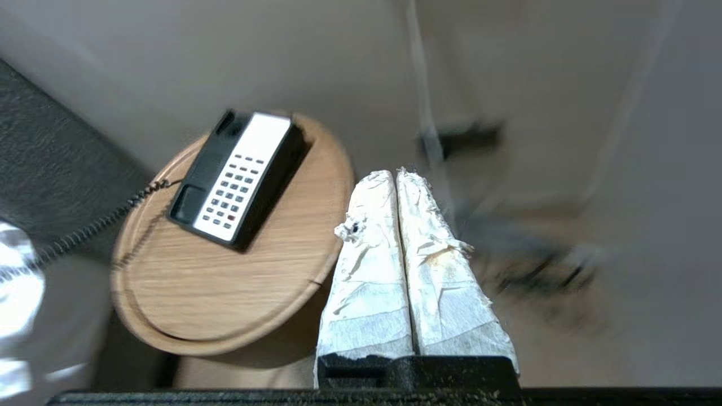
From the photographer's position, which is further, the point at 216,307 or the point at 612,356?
the point at 612,356

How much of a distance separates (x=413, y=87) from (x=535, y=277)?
0.610 m

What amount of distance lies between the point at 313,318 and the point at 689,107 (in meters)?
0.592

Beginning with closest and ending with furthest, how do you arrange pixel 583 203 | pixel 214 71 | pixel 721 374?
pixel 721 374 < pixel 214 71 < pixel 583 203

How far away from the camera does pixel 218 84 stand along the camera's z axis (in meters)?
0.694

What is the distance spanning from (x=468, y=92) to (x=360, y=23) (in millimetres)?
232

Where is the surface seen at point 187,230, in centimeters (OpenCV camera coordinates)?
(-26.8, 3.7, 55.9)

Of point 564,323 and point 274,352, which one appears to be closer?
point 274,352

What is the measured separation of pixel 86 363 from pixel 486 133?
3.344 feet

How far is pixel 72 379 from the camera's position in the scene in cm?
78.2

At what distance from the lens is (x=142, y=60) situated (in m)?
0.658

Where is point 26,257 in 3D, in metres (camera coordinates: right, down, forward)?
(-0.646, 0.097, 0.695)

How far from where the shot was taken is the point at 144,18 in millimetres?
580

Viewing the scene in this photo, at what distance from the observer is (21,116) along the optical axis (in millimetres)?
707

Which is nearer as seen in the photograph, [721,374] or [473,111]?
[721,374]

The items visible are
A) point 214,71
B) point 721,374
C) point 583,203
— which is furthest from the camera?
point 583,203

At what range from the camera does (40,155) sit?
2.402 feet

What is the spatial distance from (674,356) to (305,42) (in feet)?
2.648

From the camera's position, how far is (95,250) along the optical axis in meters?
0.823

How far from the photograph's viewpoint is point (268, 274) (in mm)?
491

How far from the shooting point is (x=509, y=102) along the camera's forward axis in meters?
0.665

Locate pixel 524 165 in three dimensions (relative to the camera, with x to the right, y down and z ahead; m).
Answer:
(0.379, -0.095, 0.830)

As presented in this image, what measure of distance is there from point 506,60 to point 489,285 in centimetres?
60.4
